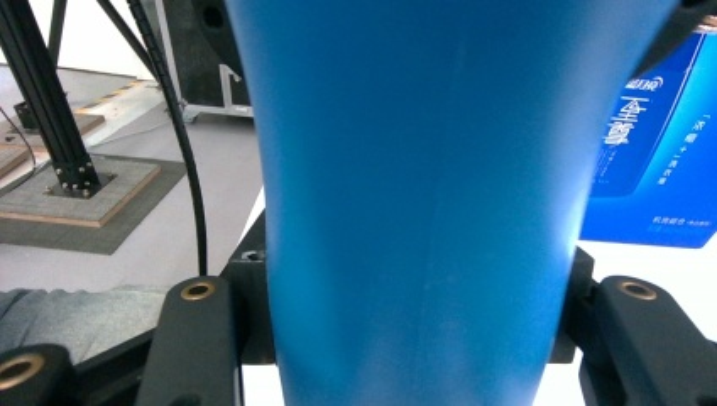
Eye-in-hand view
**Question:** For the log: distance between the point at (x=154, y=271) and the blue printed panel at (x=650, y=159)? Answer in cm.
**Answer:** 125.0 cm

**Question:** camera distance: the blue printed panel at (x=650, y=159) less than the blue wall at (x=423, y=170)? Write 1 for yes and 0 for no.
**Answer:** 0

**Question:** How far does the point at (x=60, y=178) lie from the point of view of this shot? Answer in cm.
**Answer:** 135.3 cm

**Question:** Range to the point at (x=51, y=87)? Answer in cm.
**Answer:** 118.8 cm

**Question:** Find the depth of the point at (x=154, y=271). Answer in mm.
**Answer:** 1147 mm

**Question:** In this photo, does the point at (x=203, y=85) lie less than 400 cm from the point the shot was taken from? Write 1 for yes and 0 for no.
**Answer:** 1

